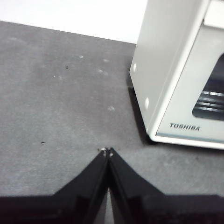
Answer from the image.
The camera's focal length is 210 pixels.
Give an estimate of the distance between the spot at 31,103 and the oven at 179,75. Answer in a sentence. That's roughly 232 mm.
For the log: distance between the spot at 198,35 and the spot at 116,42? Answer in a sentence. I get 530 mm.
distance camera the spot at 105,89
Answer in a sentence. The depth is 428 mm.
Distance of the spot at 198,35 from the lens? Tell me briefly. Looks like 201 mm.
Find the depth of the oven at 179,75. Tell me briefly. About 227 mm.
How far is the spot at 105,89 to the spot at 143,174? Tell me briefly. About 211 mm apart.
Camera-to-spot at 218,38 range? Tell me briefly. Approximately 204 mm.
